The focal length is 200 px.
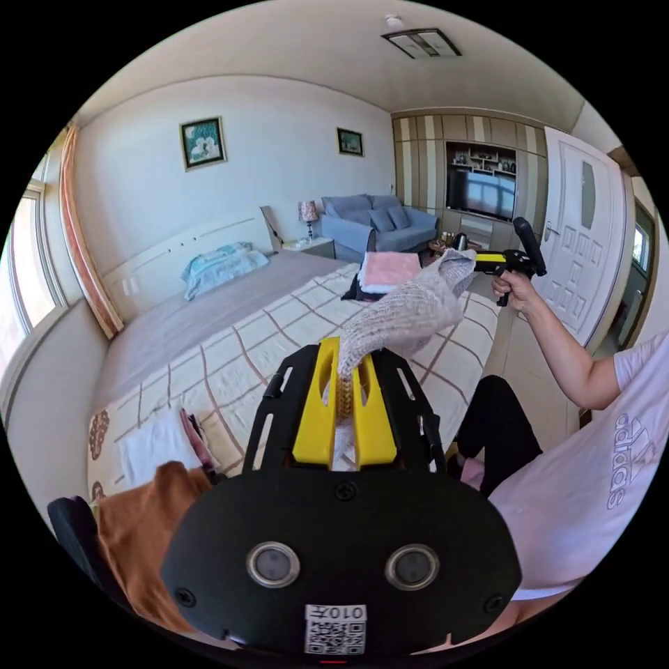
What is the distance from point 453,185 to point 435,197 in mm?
471

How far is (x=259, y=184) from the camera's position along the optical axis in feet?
5.95

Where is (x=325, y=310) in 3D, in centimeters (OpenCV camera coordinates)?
(-6.2, -15.7, 97.9)

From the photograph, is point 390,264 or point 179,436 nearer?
point 179,436

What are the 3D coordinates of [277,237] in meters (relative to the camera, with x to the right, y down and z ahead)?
(-0.779, -1.343, 2.246)

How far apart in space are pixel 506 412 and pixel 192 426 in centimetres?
103.5

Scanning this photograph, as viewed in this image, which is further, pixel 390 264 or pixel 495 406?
pixel 390 264

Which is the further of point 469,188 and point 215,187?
point 469,188

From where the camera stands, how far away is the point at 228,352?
801mm

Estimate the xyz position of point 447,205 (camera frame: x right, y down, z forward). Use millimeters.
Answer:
(2222, -2735, 2977)

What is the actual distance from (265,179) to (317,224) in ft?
3.10

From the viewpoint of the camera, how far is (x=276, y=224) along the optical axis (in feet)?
7.23

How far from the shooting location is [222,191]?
62.44 inches

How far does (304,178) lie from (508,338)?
10.671 ft

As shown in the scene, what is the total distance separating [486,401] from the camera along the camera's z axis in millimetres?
570

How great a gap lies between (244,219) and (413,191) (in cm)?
352.6

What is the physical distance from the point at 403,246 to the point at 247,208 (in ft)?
7.34

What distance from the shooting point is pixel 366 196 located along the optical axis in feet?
9.12

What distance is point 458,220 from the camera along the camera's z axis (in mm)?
2989

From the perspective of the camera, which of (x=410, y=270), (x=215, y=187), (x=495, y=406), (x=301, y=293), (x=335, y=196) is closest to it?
(x=495, y=406)

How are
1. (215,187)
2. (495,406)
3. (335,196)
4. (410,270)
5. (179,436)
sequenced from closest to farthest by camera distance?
(179,436), (495,406), (410,270), (215,187), (335,196)

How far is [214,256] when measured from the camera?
63.39 inches

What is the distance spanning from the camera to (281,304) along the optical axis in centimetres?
108.7
